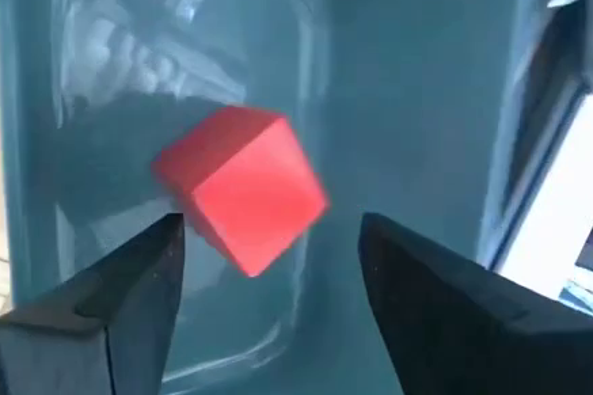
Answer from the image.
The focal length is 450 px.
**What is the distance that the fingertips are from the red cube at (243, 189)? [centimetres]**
1.4 centimetres

